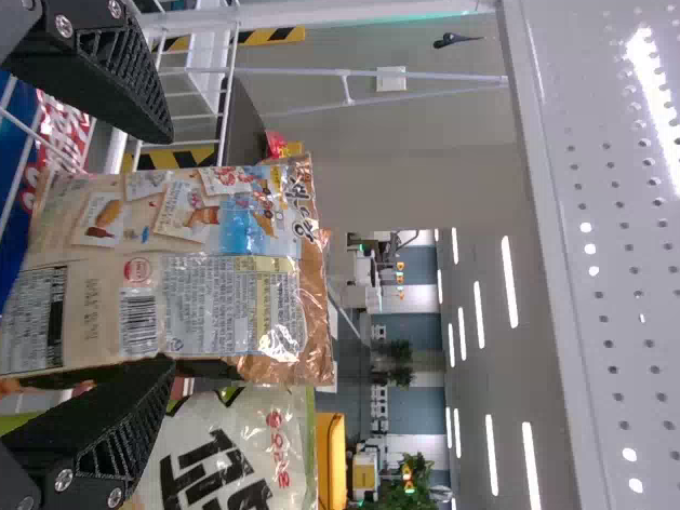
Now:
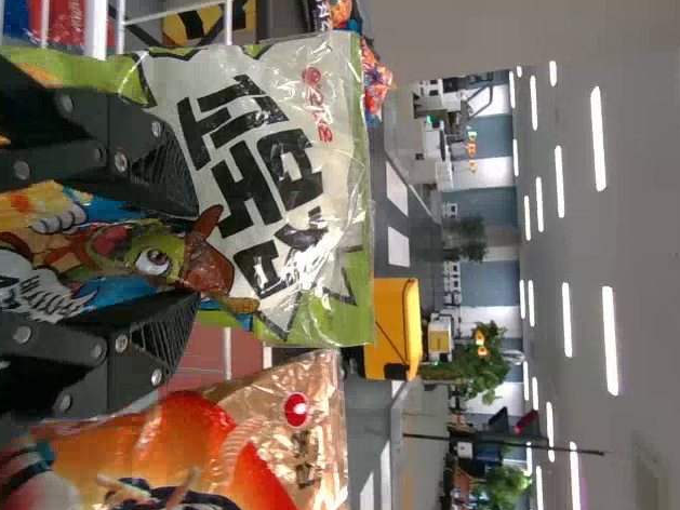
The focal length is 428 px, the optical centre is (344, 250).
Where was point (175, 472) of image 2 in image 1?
out of view
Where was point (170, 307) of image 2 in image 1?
on the gripper
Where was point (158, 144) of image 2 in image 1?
moved
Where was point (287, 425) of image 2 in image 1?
out of view
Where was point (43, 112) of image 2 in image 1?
moved
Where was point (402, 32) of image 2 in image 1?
[339, 194]
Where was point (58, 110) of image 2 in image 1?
moved
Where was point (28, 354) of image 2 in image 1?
on the gripper
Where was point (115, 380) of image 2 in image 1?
on the gripper
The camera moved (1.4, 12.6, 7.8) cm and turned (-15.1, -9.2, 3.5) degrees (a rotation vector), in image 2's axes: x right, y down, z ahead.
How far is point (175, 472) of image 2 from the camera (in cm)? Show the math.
Match in image 1: out of view, so can't triangulate
Depth by eye ≈ 17.7 cm
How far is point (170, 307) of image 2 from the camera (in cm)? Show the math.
Match in image 1: it moves with the camera, so can't triangulate
Depth by eye ≈ 14.2 cm
